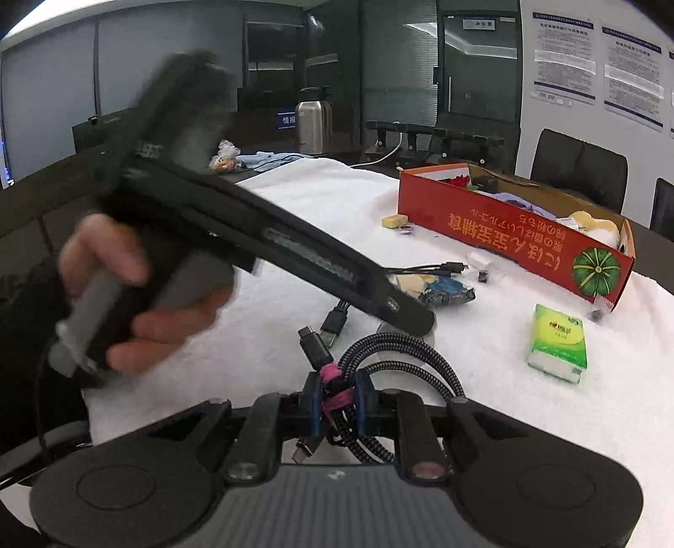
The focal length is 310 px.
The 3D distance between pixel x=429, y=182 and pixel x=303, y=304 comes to 239 millimeters.
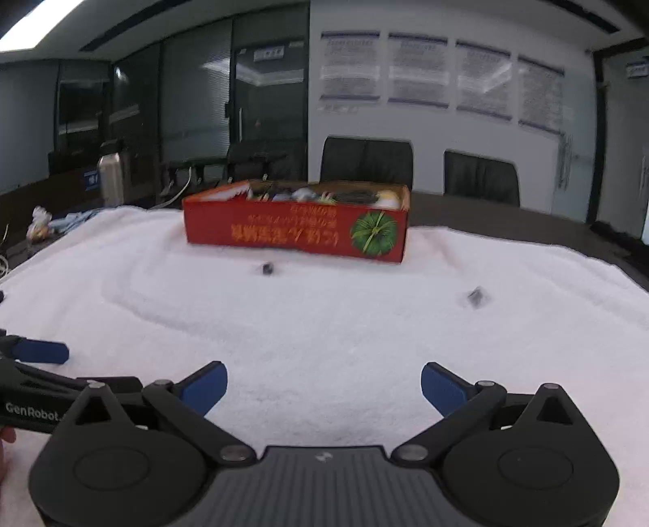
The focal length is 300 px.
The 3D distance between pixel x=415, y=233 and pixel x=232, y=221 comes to 296 millimeters.
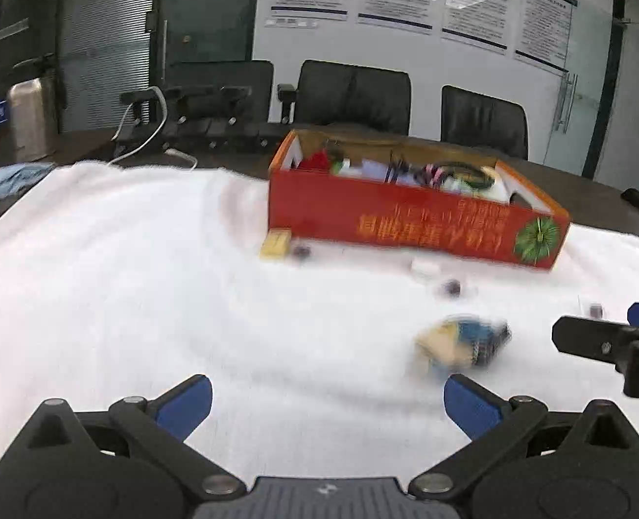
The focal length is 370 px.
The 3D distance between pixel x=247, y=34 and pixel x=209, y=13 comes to 399 millimeters.
